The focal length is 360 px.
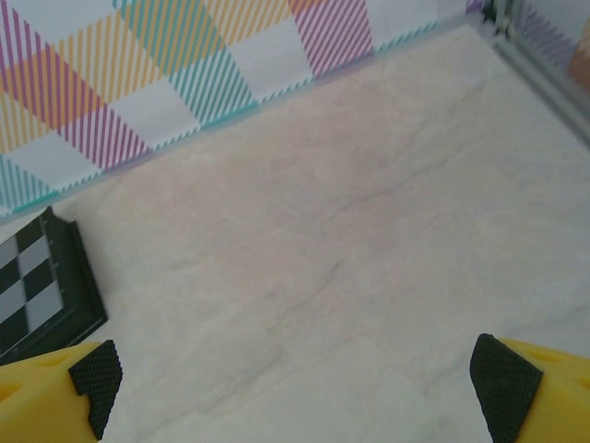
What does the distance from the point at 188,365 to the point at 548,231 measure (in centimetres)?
33.7

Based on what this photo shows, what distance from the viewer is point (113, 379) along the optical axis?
91 mm

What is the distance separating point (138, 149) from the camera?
0.54 meters

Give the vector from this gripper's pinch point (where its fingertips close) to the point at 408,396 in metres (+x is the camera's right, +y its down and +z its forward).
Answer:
(0.088, 0.096, 0.178)

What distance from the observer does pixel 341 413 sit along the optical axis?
0.28 m

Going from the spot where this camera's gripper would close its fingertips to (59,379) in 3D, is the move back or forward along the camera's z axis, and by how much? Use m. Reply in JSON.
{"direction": "back", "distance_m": 0.021}

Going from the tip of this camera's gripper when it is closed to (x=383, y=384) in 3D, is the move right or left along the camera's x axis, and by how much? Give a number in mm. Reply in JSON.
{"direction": "right", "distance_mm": 71}

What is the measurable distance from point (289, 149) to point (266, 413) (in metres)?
0.28

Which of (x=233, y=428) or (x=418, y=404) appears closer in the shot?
(x=418, y=404)

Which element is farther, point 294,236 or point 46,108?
point 46,108

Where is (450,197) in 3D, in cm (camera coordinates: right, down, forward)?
(15.0, -2.4, 33.9)

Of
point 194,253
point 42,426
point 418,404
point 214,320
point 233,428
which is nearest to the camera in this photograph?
point 42,426

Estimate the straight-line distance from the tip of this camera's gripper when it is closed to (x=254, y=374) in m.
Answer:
0.25

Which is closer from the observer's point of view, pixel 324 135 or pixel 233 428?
pixel 233 428

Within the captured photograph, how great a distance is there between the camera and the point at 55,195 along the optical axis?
1.871 feet

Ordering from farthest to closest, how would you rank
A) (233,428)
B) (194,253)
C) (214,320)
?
(194,253), (214,320), (233,428)

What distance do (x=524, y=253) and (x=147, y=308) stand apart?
0.36 m

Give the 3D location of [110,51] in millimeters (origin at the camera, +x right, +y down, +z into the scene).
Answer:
(-211, -200, 419)

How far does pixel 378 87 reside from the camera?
17.26 inches

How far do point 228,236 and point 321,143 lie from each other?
15.2cm

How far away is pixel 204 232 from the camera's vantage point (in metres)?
0.41

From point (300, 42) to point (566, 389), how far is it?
0.47 meters

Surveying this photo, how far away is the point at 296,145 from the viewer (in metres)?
0.43

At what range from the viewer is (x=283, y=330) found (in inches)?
12.87

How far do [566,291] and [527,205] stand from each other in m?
0.08

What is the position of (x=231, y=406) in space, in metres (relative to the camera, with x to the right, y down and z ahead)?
(-0.050, 0.157, 0.309)

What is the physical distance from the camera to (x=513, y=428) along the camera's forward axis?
7.8cm
